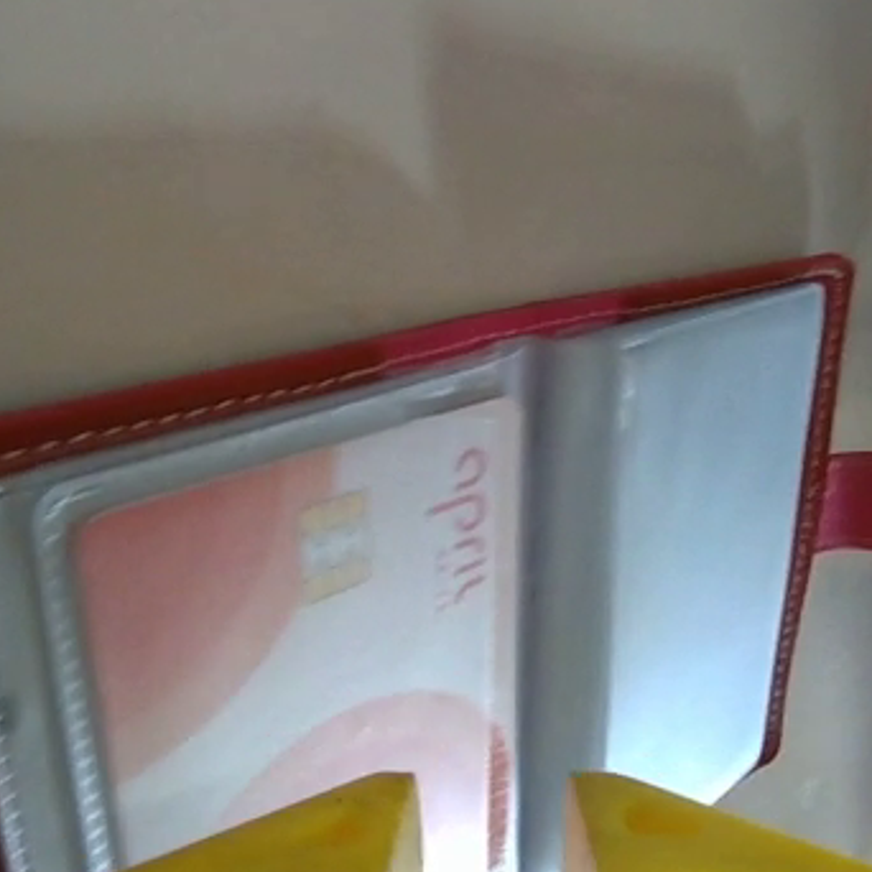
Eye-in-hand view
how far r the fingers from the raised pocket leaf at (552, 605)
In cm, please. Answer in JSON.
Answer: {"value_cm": 4}
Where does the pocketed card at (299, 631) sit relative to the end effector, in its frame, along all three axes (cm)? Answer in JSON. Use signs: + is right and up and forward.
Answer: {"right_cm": -2, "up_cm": 1, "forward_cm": 2}
